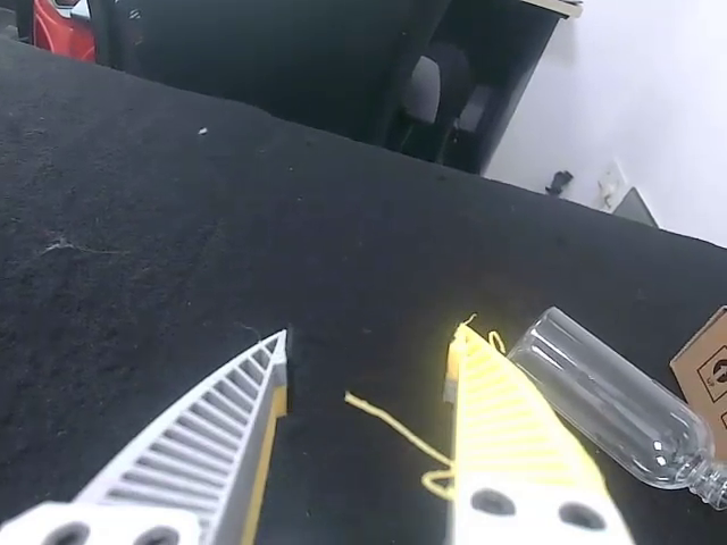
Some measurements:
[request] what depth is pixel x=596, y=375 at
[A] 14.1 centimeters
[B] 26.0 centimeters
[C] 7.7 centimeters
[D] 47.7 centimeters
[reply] B
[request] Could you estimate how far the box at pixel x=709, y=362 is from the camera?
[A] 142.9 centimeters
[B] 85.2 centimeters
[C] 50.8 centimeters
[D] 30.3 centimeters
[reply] D
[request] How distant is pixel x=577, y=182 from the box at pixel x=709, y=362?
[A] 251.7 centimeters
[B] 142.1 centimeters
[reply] B
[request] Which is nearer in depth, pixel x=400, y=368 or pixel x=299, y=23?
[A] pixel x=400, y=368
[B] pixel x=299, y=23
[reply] A
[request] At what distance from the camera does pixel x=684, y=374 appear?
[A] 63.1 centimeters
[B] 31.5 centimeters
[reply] B
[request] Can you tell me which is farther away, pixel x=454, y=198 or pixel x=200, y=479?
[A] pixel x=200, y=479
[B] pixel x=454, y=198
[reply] B
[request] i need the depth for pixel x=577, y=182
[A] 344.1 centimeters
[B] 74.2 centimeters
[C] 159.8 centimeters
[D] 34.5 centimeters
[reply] C
